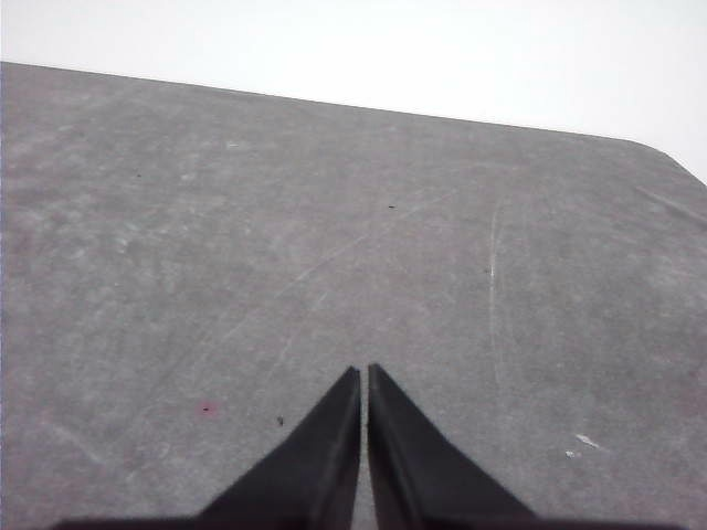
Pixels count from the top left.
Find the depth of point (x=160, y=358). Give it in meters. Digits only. 0.270
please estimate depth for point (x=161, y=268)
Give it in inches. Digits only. 13.2
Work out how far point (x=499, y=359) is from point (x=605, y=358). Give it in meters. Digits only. 0.070
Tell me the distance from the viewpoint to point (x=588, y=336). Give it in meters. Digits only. 0.329
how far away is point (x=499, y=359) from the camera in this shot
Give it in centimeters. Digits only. 30.0
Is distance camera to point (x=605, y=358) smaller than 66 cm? yes
